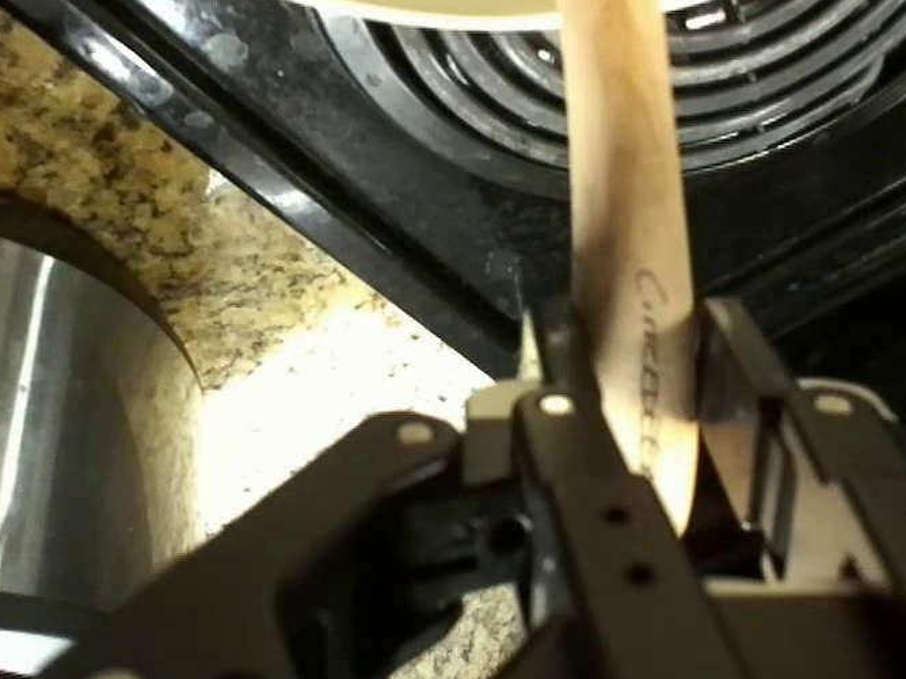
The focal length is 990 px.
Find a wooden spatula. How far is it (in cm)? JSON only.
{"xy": [629, 213], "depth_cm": 15.7}
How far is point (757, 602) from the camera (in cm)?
9.5
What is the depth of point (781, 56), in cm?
30.4
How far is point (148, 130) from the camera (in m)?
0.36
